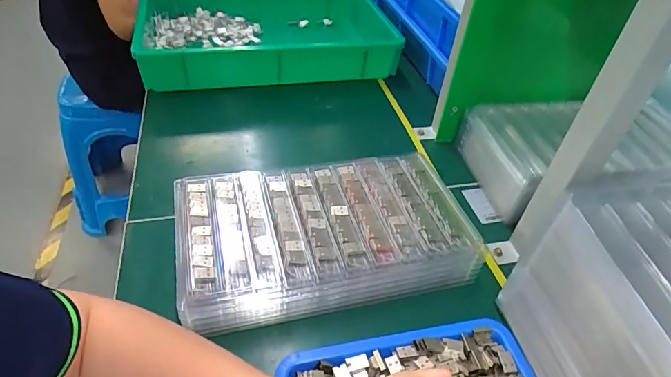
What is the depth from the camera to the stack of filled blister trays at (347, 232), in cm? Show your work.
Edge pixels: (176, 274), (482, 240)
Real size across the line of sight ~ 33.4 cm
Size in the image = sqrt((482 - 176)**2 + (274 - 240)**2) = 308 px
Focal length ~ 430 px
Distance = focal length * real size / size in the image = 430 * 33.4 / 308 = 46.6 cm
